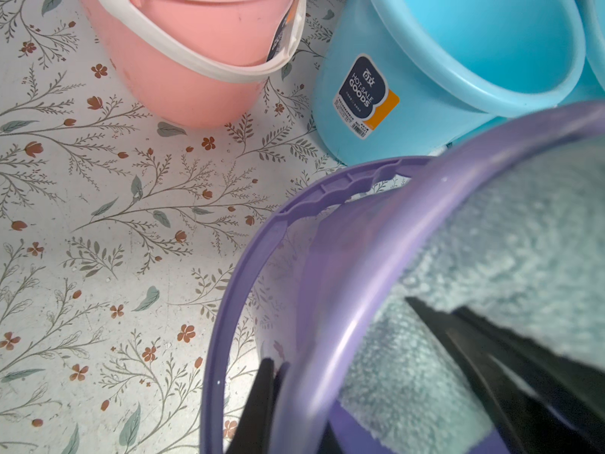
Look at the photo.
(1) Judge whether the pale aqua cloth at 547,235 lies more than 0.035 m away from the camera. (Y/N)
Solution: Y
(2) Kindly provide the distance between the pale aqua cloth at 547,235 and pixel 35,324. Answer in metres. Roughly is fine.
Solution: Approximately 0.34 m.
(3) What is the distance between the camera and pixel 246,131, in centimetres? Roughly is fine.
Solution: Around 32 cm.
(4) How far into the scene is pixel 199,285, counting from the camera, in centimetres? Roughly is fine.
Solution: Close to 26 cm.
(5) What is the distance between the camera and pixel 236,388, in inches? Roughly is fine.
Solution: 10 in from the camera.
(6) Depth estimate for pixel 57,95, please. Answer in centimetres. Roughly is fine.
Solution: Somewhere near 25 cm.
